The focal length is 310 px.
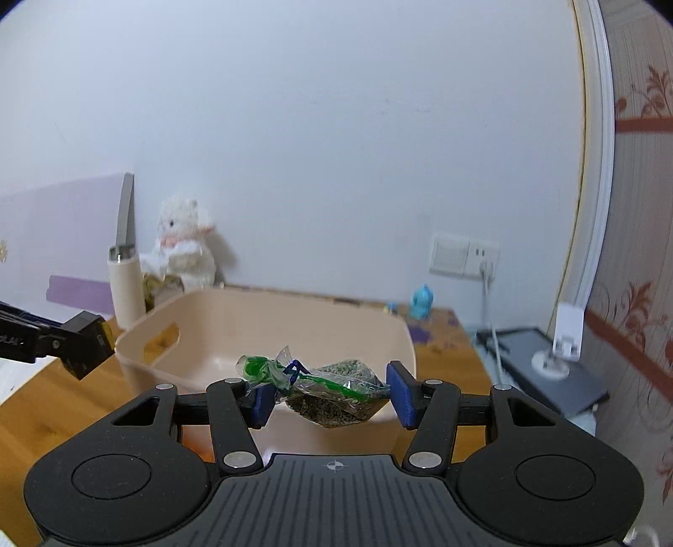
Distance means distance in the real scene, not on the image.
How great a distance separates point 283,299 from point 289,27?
25.13 inches

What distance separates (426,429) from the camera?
6.9 cm

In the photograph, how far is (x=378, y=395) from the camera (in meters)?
0.126

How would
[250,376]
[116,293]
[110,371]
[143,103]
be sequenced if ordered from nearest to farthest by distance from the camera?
[250,376] → [110,371] → [116,293] → [143,103]

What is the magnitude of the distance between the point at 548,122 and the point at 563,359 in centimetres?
57.4

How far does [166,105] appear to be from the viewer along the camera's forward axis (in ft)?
1.983

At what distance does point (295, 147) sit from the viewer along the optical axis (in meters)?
0.639

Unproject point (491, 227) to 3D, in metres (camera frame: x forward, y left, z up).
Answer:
(0.668, -0.372, 0.161)

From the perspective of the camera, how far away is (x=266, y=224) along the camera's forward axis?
709mm

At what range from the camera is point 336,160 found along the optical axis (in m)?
0.644

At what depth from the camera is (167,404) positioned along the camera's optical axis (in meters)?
0.076

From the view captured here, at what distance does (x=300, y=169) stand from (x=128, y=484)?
69.3cm

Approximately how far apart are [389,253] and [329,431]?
54.7 centimetres

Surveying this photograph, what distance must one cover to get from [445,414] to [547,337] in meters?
0.806

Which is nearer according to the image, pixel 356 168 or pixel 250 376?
pixel 250 376

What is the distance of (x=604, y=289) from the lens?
57.5 cm

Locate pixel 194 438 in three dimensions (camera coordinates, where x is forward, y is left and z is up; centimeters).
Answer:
(25.7, 13.4, -13.6)

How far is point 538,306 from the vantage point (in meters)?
0.727

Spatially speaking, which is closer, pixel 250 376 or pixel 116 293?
pixel 250 376

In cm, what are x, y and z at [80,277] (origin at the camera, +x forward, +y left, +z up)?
(68.7, 73.6, 5.2)

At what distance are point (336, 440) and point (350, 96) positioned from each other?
65.8cm

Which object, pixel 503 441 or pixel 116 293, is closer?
pixel 503 441

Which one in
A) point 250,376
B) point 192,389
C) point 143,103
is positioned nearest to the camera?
point 250,376
